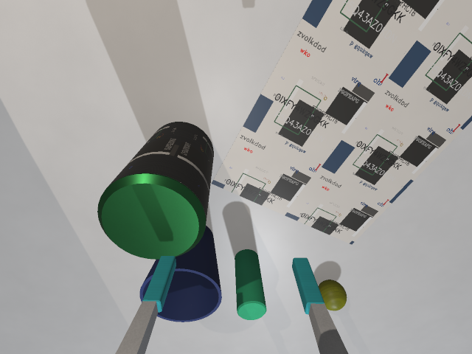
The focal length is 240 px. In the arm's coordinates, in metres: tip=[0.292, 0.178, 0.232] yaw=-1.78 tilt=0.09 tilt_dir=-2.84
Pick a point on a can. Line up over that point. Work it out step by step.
Can: at (161, 195)
Where the gripper would land: (230, 168)
Error right in the picture ≈ -0.041 m
Error up in the picture ≈ 0.041 m, after correcting for the viewing angle (in raw pixels, the point is below the landing spot)
Picture right, in the arm's axes = (cos(yaw), sin(yaw)) = (cos(-1.78), sin(-1.78)) = (-0.208, -0.978)
Picture up, in the arm's axes = (-sin(yaw), cos(yaw)) = (0.978, -0.208)
Move = error right × picture right + error up × picture up = -0.041 × (-0.208, -0.978) + 0.041 × (0.978, -0.208) = (0.049, 0.032) m
Target = tip + move = (0.292, 0.178) + (0.049, 0.032) = (0.341, 0.210) m
Distance to move = √(0.049² + 0.032²) = 0.059 m
Already lined up (within 0.02 m)? 0.059 ≥ 0.02, so no
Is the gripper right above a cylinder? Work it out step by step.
Cylinder: at (249, 285)
Where the gripper would land: (230, 168)
Error right in the picture ≈ 0.021 m
Error up in the picture ≈ -0.118 m
Picture right, in the arm's axes = (cos(yaw), sin(yaw)) = (cos(-1.78), sin(-1.78)) = (-0.208, -0.978)
Picture up, in the arm's axes = (-sin(yaw), cos(yaw)) = (0.978, -0.208)
Move = error right × picture right + error up × picture up = 0.021 × (-0.208, -0.978) + (-0.118) × (0.978, -0.208) = (-0.120, 0.004) m
Target = tip + move = (0.292, 0.178) + (-0.120, 0.004) = (0.172, 0.182) m
Distance to move = √((-0.120)² + 0.004²) = 0.120 m
Lined up (within 0.02 m)? 0.120 ≥ 0.02, so no
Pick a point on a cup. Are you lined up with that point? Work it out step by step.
Cup: at (190, 287)
Where the gripper would land: (230, 168)
Error right in the picture ≈ -0.047 m
Error up in the picture ≈ -0.131 m
Picture right, in the arm's axes = (cos(yaw), sin(yaw)) = (cos(-1.78), sin(-1.78)) = (-0.208, -0.978)
Picture up, in the arm's axes = (-sin(yaw), cos(yaw)) = (0.978, -0.208)
Move = error right × picture right + error up × picture up = -0.047 × (-0.208, -0.978) + (-0.131) × (0.978, -0.208) = (-0.118, 0.073) m
Target = tip + move = (0.292, 0.178) + (-0.118, 0.073) = (0.174, 0.251) m
Distance to move = √((-0.118)² + 0.073²) = 0.139 m
Lined up (within 0.02 m)? 0.139 ≥ 0.02, so no
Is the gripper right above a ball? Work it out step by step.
Ball: at (332, 294)
Where the gripper would land: (230, 168)
Error right in the picture ≈ 0.139 m
Error up in the picture ≈ -0.174 m
Picture right, in the arm's axes = (cos(yaw), sin(yaw)) = (cos(-1.78), sin(-1.78)) = (-0.208, -0.978)
Picture up, in the arm's axes = (-sin(yaw), cos(yaw)) = (0.978, -0.208)
Move = error right × picture right + error up × picture up = 0.139 × (-0.208, -0.978) + (-0.174) × (0.978, -0.208) = (-0.199, -0.100) m
Target = tip + move = (0.292, 0.178) + (-0.199, -0.100) = (0.093, 0.078) m
Distance to move = √((-0.199)² + (-0.100)²) = 0.223 m
Lined up (within 0.02 m)? 0.223 ≥ 0.02, so no
